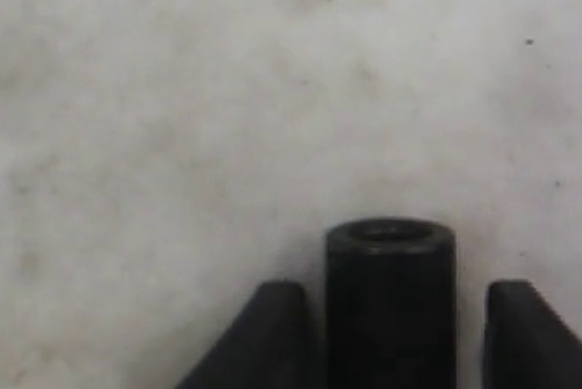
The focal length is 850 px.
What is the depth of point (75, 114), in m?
0.11
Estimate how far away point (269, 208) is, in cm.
11.3
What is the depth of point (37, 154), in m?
0.11
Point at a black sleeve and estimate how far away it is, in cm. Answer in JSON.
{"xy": [392, 358], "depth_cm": 10.2}
